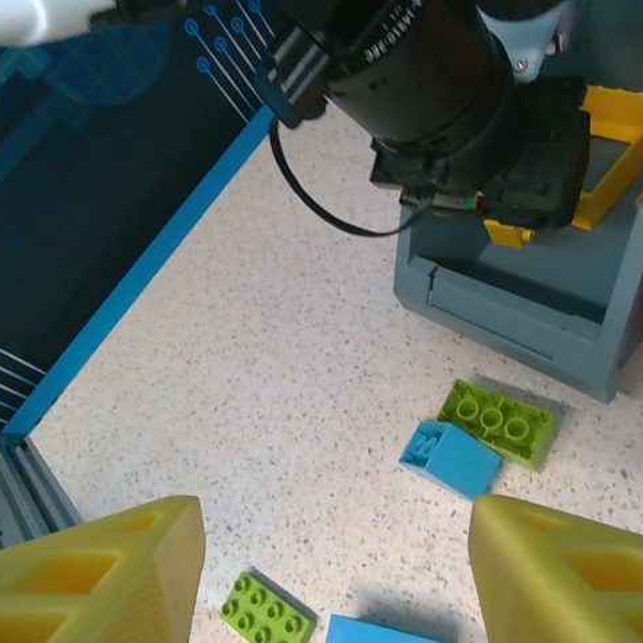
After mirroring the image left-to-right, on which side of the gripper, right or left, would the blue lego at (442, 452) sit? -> Left
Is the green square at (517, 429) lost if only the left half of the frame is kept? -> Yes
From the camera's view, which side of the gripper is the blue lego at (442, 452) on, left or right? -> Right
